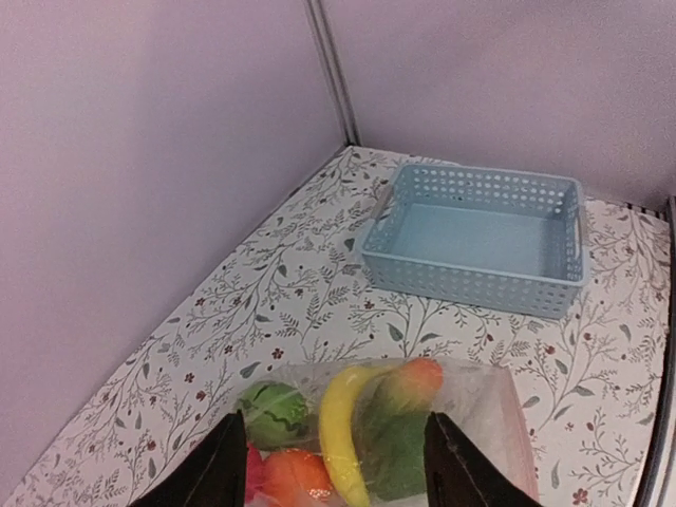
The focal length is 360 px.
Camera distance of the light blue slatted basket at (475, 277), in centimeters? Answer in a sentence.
The light blue slatted basket at (475, 277) has a depth from the camera of 39.5 centimeters.
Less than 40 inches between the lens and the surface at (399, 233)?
Yes
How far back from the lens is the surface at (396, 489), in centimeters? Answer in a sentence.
The surface at (396, 489) has a depth from the camera of 27.3 centimeters.
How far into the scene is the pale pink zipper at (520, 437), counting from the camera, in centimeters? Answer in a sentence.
The pale pink zipper at (520, 437) appears at a camera distance of 31.5 centimeters.
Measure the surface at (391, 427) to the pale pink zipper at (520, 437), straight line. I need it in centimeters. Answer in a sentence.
A string stretched from the surface at (391, 427) to the pale pink zipper at (520, 437) would measure 14.7 centimeters.
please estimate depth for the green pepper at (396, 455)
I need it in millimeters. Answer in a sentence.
Relative to the camera, the green pepper at (396, 455) sits at a depth of 291 millimeters.
